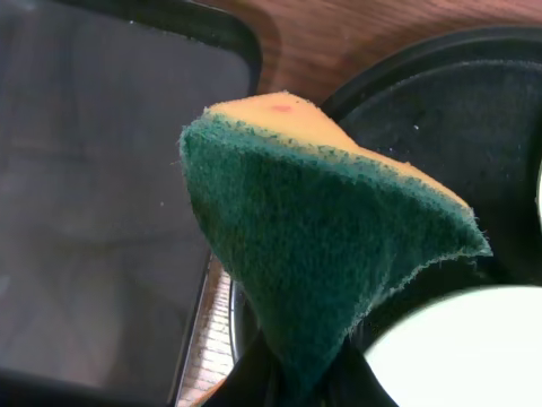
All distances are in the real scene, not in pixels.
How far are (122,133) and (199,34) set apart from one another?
8.1cm

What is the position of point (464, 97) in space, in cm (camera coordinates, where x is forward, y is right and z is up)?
(23.6, 13.1, 7.1)

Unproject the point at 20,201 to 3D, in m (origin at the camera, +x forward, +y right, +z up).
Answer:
(0.248, -0.160, 0.001)

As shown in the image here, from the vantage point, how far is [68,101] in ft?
0.799

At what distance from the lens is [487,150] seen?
0.240m

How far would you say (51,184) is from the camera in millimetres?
247

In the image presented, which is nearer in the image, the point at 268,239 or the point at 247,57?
the point at 268,239

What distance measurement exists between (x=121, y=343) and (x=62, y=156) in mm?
128

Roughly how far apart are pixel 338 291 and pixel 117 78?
0.230 metres

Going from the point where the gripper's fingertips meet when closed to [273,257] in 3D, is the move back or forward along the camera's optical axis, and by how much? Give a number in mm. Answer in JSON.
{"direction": "back", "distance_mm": 31}

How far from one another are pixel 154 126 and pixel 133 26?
0.064m

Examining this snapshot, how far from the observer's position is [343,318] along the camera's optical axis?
0.065 metres

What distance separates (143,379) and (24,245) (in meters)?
0.117

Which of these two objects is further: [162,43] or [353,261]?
[162,43]

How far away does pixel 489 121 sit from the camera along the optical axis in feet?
0.781

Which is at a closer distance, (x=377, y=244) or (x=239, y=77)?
(x=377, y=244)

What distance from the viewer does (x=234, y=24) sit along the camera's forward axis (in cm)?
23.9

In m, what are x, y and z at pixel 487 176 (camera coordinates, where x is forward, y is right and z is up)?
(0.242, 0.150, 0.018)

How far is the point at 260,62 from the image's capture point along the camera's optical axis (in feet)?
0.789

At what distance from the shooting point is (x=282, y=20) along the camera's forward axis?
0.789 ft

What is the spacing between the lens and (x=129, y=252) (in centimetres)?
24.9

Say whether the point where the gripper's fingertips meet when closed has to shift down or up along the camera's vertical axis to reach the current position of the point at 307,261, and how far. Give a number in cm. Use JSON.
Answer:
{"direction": "up", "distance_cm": 2.4}

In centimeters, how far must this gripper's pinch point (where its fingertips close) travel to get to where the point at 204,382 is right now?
18.9

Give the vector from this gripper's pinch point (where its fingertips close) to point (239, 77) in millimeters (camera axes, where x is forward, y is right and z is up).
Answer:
(146, -27, 116)

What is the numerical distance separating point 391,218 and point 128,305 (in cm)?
23.0
